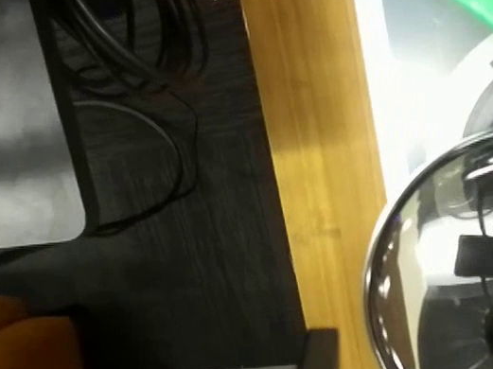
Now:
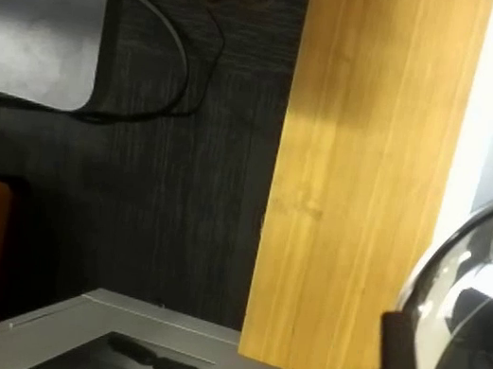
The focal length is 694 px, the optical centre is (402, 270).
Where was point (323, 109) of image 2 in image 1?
[302, 137]
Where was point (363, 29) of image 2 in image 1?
[306, 52]
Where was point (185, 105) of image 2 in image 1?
[188, 182]
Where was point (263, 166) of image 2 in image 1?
[277, 208]
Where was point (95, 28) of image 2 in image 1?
[65, 162]
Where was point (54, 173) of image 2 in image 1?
[102, 289]
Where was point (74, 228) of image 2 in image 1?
[139, 330]
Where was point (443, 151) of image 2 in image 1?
hidden
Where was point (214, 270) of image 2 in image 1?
[272, 317]
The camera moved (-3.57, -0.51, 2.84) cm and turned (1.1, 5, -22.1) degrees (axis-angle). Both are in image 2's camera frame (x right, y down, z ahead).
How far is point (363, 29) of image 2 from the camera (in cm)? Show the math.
In image 1: (306, 52)
Lens distortion: small
With the camera's turn undone = (306, 52) rotated by (-1.1, -5, 22.1) degrees = (333, 32)
Disparity in x = 333 - 363 = -30 px
Pixels from centre = 333 - 402 = -69 px
Depth = (focal length · move right - pixels from centre · move ahead) / disparity = (694 · (-3.57) - (-69) · 2.84) / (-30) = (-2477.58 - (-195.96)) / (-30) = -2281.62 / (-30) = 76.1 cm
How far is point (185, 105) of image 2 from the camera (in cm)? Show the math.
In image 1: (188, 182)
Lens distortion: small
With the camera's turn undone = (188, 182) rotated by (-1.1, -5, 22.1) degrees = (170, 105)
Disparity in x = 170 - 185 = -15 px
Pixels from centre = 170 - 402 = -232 px
Depth = (focal length · move right - pixels from centre · move ahead) / disparity = (694 · (-3.57) - (-232) · 2.84) / (-15) = (-2477.58 - (-658.88)) / (-15) = -1818.7 / (-15) = 121.2 cm
